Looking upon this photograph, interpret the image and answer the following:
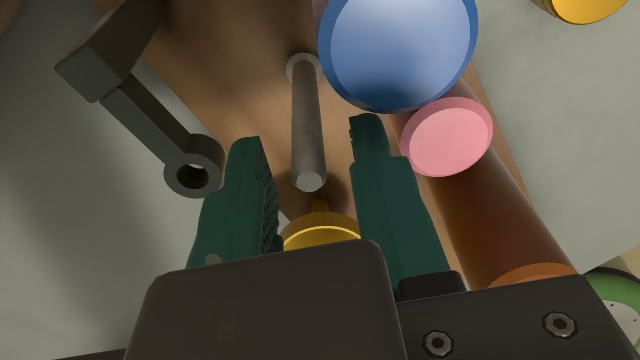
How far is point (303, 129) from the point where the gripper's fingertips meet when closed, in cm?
1.2

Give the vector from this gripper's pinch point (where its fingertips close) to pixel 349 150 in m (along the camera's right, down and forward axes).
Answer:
(0.020, -0.010, 0.099)

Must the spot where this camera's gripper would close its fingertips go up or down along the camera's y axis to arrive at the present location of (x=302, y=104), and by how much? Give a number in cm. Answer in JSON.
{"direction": "up", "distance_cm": 2.3}

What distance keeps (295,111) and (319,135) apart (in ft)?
0.069

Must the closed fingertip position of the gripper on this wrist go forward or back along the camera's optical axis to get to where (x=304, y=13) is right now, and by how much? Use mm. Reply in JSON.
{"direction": "forward", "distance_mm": 52}

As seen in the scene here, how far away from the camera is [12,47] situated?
0.758ft

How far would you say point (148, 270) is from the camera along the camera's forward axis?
1.095 ft

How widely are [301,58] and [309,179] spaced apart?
0.307ft

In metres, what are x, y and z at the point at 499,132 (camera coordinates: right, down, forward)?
(0.104, -0.028, 0.255)

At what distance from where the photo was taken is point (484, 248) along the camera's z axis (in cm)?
17.7

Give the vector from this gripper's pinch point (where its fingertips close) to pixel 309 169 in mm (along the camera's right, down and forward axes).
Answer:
(0, 4, -15)

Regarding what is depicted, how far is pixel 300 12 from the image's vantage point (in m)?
0.210

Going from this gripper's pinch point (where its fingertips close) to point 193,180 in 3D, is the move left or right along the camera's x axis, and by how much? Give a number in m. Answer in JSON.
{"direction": "left", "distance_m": 0.048}

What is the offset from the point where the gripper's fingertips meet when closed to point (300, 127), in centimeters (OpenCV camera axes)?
(-0.4, -1.2, 0.5)

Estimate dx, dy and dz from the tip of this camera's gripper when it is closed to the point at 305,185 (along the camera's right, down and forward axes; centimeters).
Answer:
(-0.2, 1.0, -1.2)

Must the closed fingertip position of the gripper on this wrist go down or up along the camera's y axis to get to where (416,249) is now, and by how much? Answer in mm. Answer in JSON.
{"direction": "down", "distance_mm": 23}

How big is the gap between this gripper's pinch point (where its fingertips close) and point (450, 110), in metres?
0.054

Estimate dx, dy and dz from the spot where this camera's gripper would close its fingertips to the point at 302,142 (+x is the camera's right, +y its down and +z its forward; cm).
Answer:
(-0.3, -0.5, -0.4)

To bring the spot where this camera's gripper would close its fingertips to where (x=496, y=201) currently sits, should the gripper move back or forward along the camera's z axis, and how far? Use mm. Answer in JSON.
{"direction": "forward", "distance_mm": 32}
